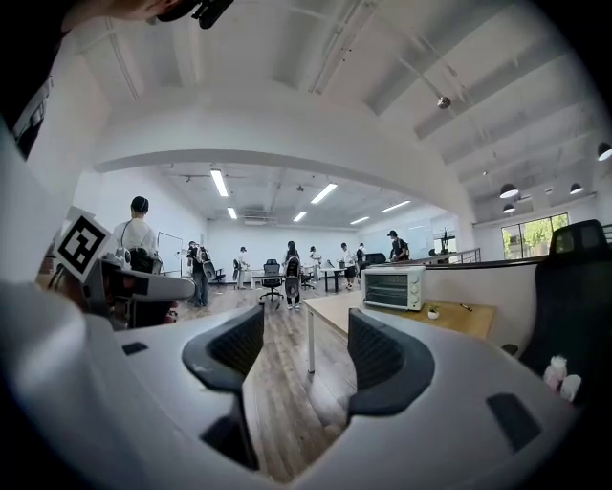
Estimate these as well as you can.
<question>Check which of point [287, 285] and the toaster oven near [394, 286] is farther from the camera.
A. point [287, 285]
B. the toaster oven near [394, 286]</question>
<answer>A. point [287, 285]</answer>
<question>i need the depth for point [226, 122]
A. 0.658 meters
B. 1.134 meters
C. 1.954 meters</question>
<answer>B. 1.134 meters</answer>
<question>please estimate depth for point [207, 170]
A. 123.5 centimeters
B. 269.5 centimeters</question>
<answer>B. 269.5 centimeters</answer>
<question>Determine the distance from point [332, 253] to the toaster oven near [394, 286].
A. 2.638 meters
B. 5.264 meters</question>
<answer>B. 5.264 meters</answer>
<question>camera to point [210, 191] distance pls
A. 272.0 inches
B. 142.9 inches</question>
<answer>B. 142.9 inches</answer>
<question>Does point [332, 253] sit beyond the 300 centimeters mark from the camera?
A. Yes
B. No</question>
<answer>A. Yes</answer>
